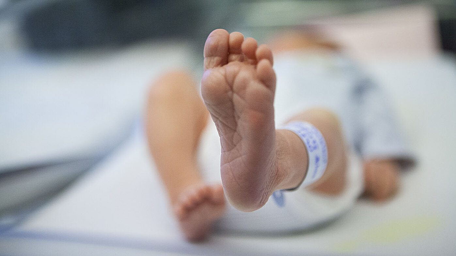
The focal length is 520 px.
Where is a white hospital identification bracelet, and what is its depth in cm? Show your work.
Location: (312, 150)
Endpoints: (303, 121), (318, 179)
Apparent size = sqrt((318 - 303)^2 + (179 - 121)^2) = 60 px
True size ≈ 3.2 cm
Distance from the camera = focal length * true size / apparent size = 520 * 3.2 / 60 = 27.7 cm
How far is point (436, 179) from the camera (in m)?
0.372
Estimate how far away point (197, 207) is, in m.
0.301
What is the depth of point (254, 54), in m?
0.242
